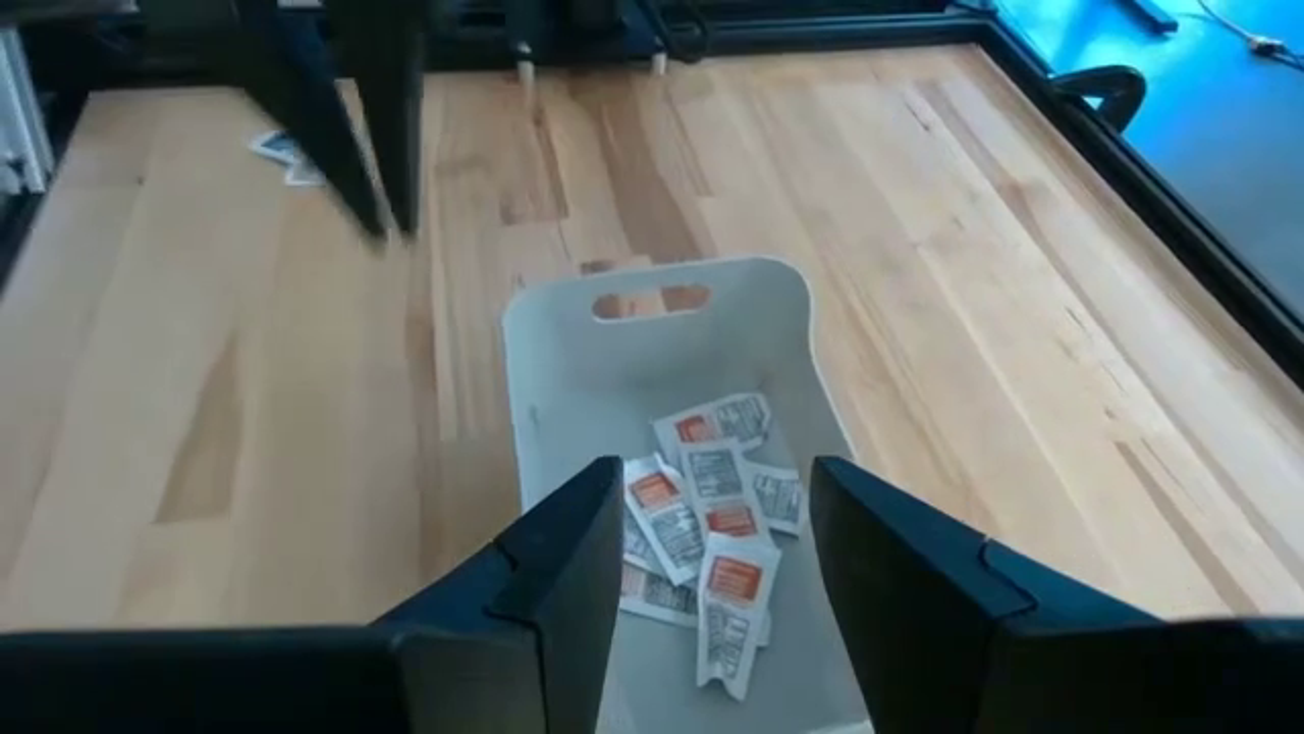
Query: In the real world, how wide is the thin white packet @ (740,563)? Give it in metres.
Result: Roughly 0.028 metres.
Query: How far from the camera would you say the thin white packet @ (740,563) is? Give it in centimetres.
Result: Roughly 29.5 centimetres.
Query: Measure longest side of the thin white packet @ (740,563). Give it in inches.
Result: Roughly 2.3 inches.
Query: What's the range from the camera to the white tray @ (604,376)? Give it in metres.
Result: Roughly 0.343 metres.
